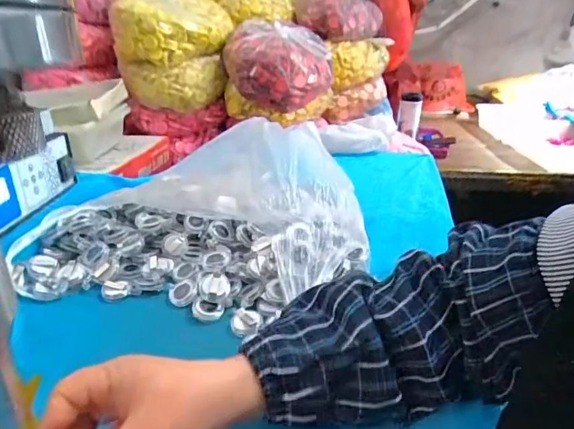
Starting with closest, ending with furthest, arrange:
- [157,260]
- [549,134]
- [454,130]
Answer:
[157,260] → [549,134] → [454,130]

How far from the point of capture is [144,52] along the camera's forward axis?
0.962 m

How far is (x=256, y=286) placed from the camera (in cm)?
45.3

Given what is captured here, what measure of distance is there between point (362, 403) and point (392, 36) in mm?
1270

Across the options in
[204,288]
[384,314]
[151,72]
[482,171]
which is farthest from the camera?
[482,171]

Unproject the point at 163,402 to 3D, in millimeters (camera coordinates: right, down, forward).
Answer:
(-73, 111, 249)

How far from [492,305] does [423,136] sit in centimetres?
128.7

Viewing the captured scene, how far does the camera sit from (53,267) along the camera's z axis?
489 mm

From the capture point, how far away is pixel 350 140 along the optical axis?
896mm

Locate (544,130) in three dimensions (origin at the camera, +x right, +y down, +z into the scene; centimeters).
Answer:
(91.5, -30.0, 151.1)

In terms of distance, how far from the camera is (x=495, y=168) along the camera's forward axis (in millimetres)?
1205

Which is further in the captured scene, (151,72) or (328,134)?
(151,72)

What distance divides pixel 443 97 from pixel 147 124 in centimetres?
128.3

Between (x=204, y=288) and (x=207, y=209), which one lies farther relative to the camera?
(x=207, y=209)

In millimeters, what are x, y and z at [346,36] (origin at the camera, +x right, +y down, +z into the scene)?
(170, -514, 1224)

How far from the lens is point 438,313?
30.4cm

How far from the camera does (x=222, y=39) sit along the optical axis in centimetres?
105.2

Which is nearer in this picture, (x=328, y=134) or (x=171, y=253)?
(x=171, y=253)

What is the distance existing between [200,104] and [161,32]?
7.09 inches

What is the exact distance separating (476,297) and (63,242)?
0.466 meters

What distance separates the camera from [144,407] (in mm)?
247

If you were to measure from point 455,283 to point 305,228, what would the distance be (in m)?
0.195

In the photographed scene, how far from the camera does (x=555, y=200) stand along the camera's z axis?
3.838 feet
